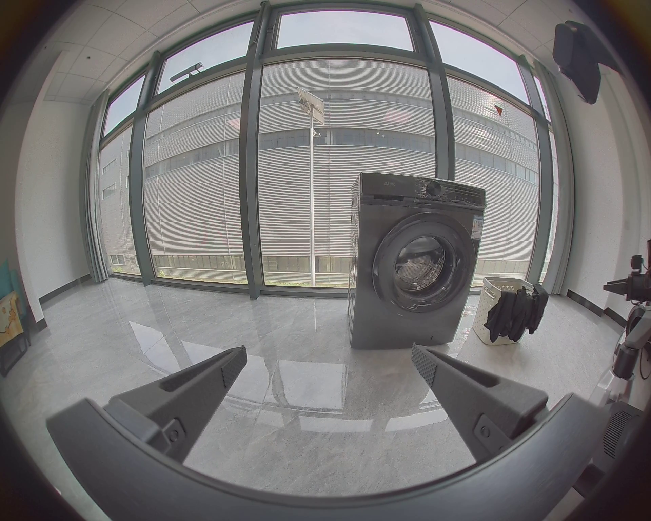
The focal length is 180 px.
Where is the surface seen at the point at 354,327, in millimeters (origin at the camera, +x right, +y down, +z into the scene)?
(139, 317, 798)

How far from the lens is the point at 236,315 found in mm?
1132

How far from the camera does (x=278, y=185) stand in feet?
4.160

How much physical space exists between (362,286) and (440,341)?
585 millimetres

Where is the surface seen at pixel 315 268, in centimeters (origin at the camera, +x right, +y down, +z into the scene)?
(-7.3, 6.7, 142.9)

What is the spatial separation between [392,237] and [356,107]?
1135 millimetres

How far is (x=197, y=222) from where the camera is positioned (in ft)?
4.507

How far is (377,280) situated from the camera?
0.694 metres

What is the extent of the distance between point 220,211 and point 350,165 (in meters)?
1.114

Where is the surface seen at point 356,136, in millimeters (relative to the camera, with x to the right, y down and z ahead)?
(234, -911, 1127)

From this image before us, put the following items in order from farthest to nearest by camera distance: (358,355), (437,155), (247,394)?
(437,155)
(358,355)
(247,394)

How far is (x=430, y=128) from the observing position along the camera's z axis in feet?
3.453

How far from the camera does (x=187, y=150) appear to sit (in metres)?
1.189

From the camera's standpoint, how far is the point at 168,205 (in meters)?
1.342

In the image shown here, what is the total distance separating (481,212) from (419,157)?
0.780 m

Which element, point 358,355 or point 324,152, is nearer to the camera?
point 358,355

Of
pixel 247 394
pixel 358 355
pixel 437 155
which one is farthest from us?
pixel 437 155

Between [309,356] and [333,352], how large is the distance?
0.413 feet

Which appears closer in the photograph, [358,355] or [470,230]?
[470,230]

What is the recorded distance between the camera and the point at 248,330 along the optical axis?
992 millimetres

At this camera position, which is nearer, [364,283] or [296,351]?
[364,283]

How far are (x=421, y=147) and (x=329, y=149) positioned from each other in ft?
2.358

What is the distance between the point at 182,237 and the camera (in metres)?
1.423
